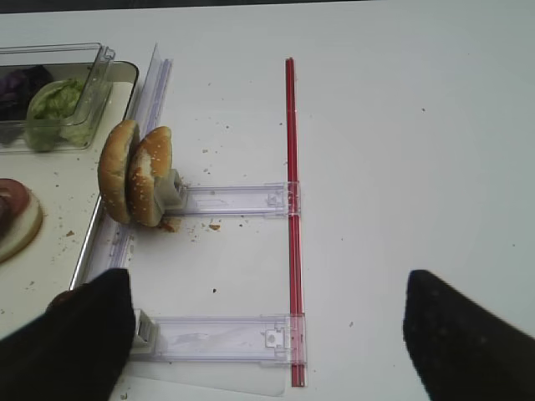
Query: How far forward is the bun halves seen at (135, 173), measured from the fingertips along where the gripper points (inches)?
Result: 8.6 in.
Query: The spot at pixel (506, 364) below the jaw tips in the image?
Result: Yes.
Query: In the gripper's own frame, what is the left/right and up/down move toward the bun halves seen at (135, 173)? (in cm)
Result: Left 10.9 cm, down 3.8 cm.
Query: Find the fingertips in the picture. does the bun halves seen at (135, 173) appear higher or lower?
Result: Higher.
